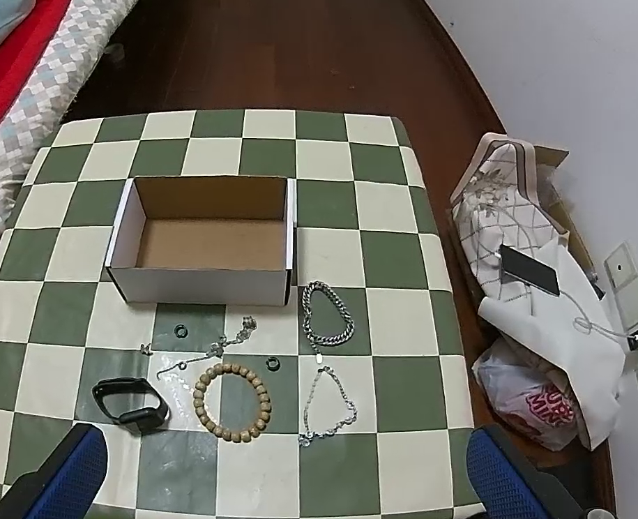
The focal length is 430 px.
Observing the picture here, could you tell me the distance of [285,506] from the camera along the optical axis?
1.126 ft

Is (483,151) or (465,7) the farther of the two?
(465,7)

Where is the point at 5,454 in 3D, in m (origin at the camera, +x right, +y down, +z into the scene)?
(-0.322, 0.193, 0.321)

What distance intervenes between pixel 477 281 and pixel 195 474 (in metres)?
0.708

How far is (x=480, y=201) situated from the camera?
0.908m

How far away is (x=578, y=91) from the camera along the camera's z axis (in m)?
0.905

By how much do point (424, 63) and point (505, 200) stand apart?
98.8 cm

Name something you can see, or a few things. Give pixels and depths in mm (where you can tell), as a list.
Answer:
- thin silver chain [327, 407]
- green-and-cream checkered table [360, 249]: 510 mm
- empty white cardboard box [207, 249]: 484 mm
- black wristband [130, 404]: 376 mm
- phone [531, 270]: 832 mm
- wooden bead bracelet [233, 402]

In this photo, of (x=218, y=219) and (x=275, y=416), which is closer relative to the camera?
(x=275, y=416)

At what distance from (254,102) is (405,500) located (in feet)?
4.202

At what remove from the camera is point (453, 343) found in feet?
1.495

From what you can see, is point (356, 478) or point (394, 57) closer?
point (356, 478)

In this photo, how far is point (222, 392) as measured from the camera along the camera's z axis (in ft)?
1.301

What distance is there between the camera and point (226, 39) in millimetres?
1591

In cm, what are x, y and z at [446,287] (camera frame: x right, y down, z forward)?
(15.2, 3.1, 49.6)

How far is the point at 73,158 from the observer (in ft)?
1.806

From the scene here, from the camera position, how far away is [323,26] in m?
1.728

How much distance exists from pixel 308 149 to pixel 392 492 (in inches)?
17.68
